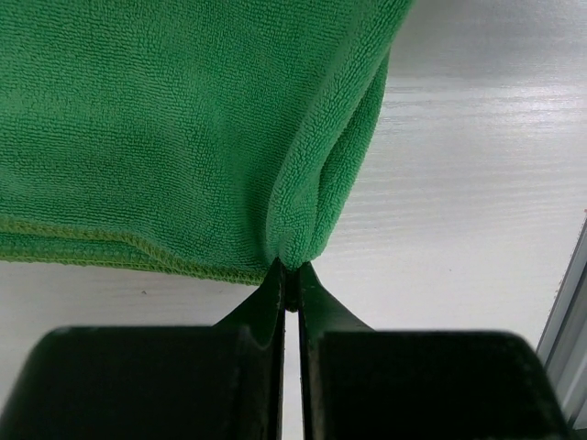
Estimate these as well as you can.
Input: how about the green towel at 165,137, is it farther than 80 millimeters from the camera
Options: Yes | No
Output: Yes
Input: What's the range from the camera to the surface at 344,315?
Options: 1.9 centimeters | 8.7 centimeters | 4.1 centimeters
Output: 8.7 centimeters
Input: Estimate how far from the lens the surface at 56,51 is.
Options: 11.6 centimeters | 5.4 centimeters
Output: 11.6 centimeters
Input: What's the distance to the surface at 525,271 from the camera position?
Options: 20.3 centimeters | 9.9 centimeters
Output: 20.3 centimeters
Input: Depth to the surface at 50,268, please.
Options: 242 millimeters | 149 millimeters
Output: 149 millimeters
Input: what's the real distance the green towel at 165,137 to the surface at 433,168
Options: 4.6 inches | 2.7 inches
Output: 4.6 inches
